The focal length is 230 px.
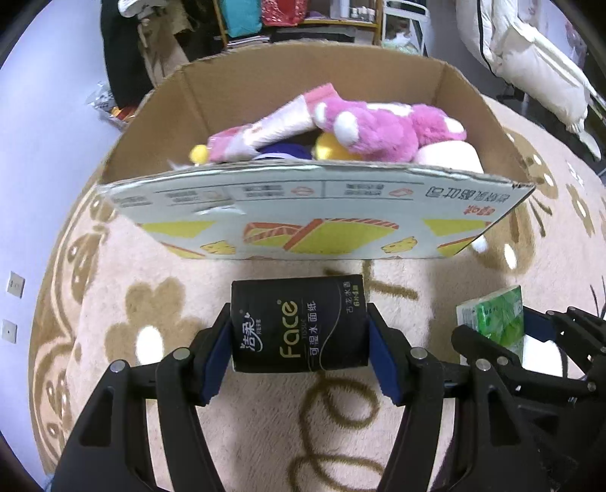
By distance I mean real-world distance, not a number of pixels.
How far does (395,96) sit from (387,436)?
0.290 meters

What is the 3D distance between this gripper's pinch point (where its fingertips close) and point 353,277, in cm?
4.0

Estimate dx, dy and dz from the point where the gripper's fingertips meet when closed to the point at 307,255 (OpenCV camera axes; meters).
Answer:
(0.006, -0.029, 0.042)

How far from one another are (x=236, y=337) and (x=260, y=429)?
94 mm

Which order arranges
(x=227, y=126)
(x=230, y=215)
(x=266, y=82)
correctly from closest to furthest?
(x=230, y=215), (x=266, y=82), (x=227, y=126)

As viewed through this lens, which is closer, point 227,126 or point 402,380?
point 402,380

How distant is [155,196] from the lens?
0.309ft

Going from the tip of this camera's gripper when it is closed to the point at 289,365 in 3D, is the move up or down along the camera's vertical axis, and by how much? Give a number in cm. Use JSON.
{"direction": "down", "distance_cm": 1.9}

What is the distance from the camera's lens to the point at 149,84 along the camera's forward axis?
687 millimetres

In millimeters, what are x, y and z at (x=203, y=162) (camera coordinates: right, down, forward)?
(-76, -67, 166)

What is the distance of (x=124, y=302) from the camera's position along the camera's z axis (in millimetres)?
173

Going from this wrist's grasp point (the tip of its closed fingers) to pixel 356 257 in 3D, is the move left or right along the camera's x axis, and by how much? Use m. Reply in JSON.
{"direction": "right", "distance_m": 0.044}

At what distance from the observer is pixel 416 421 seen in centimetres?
4.5

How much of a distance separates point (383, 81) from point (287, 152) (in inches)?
4.45

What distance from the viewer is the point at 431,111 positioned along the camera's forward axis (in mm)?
138

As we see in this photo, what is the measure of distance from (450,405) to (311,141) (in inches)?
9.97

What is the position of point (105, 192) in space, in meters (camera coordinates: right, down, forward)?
(-0.101, -0.029, 0.088)

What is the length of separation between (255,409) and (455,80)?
305mm

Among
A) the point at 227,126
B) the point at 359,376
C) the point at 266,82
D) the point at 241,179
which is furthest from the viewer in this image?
the point at 227,126

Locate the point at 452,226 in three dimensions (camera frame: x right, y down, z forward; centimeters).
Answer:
(9.4, -1.3, 12.1)

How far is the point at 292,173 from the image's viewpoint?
84 mm

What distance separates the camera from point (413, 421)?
0.045 m

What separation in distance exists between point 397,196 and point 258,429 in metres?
0.174

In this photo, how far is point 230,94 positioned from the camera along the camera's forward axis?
0.179m

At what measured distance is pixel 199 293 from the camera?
6.90 inches

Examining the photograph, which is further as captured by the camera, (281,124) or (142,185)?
(281,124)

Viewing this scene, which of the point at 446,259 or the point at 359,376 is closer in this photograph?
the point at 359,376
